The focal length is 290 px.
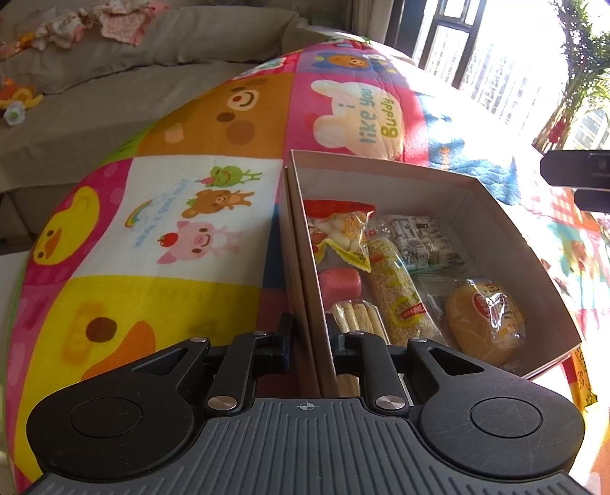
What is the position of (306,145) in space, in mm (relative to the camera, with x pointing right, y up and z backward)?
(0, 134, -342)

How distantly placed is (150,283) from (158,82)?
88.2 centimetres

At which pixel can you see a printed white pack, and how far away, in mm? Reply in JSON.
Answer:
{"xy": [423, 240], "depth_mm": 241}

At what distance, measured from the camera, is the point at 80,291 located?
18.5cm

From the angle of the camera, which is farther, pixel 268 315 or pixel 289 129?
pixel 289 129

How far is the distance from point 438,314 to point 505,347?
0.200 ft

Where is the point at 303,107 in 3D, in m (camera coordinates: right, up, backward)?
(-0.004, 0.192, -0.345)

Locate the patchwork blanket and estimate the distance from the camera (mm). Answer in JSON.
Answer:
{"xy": [160, 213], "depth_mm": 259}

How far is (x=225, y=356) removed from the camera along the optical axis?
82 millimetres

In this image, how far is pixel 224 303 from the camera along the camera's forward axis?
0.614ft

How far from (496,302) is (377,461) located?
0.187 m

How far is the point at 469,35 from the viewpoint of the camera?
6.291ft

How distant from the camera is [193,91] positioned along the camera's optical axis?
67.7 centimetres

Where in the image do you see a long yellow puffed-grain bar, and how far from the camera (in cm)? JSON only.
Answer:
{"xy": [397, 289], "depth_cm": 19.4}

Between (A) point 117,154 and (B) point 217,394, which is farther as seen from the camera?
(A) point 117,154

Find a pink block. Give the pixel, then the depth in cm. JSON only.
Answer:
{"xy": [339, 284], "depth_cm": 19.0}

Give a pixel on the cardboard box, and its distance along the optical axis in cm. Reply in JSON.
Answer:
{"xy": [507, 232], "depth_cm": 21.1}

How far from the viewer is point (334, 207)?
22.9 centimetres

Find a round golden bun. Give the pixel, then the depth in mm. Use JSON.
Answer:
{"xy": [484, 320], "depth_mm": 166}

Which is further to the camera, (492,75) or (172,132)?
(492,75)

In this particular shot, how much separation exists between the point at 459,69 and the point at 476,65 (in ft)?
0.693

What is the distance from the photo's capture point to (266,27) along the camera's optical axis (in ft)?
3.042

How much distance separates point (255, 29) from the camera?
923 millimetres
